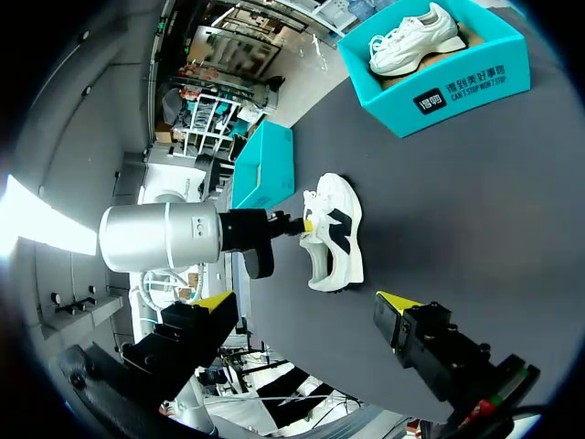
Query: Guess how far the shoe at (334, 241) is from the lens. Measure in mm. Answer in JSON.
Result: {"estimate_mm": 396}
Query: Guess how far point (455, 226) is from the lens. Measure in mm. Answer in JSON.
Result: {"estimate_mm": 263}
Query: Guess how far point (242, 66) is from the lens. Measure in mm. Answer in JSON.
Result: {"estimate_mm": 3776}
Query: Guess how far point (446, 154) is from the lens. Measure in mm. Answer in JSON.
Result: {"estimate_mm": 275}
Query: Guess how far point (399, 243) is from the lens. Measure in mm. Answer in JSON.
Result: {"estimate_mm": 355}
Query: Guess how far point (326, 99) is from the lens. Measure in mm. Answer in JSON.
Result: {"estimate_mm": 580}
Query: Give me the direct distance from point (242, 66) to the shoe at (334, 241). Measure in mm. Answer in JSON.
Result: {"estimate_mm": 5900}
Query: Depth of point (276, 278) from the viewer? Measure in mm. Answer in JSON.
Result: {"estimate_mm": 749}
